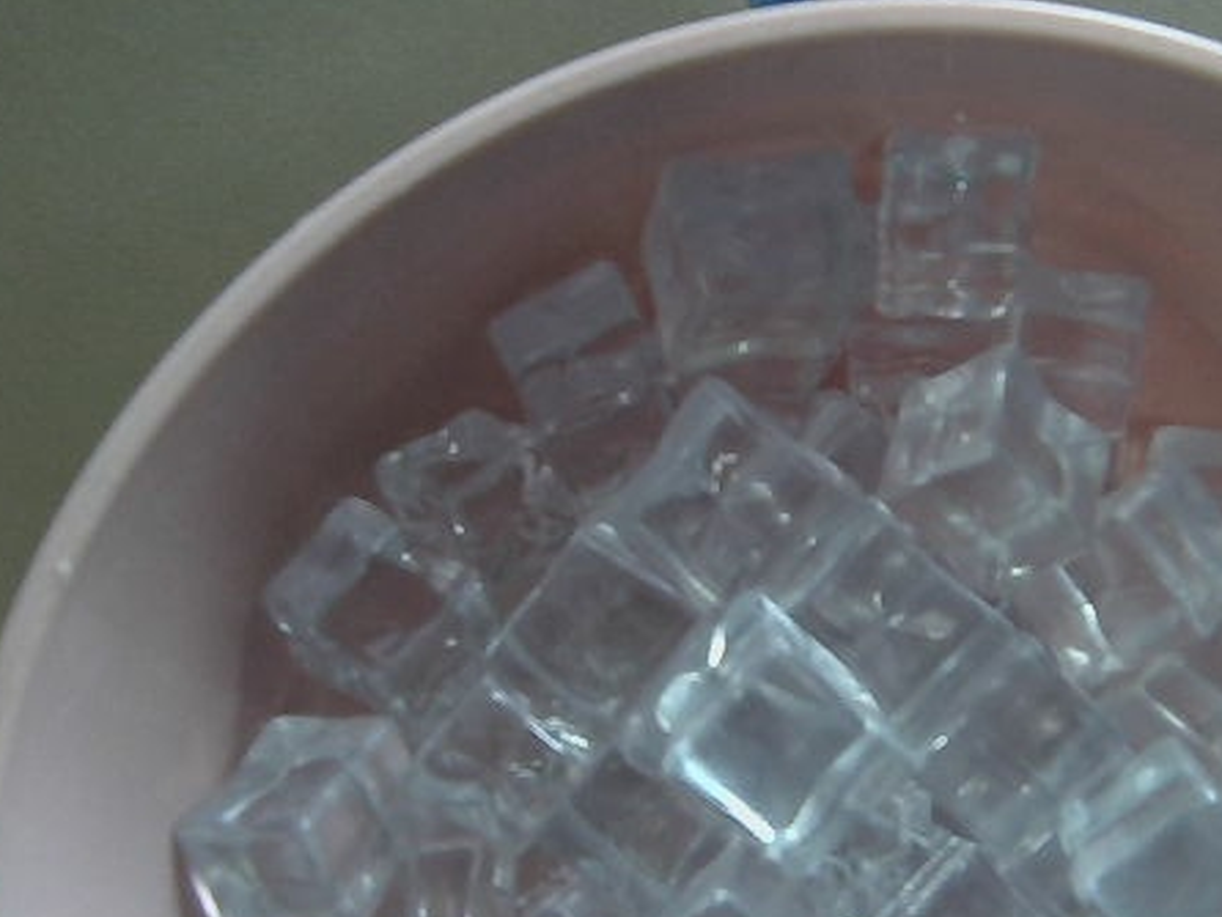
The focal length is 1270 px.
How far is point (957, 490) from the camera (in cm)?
16.6
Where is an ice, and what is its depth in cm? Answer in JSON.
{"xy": [289, 849], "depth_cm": 16.1}
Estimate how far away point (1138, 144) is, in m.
0.15
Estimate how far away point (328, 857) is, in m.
0.16
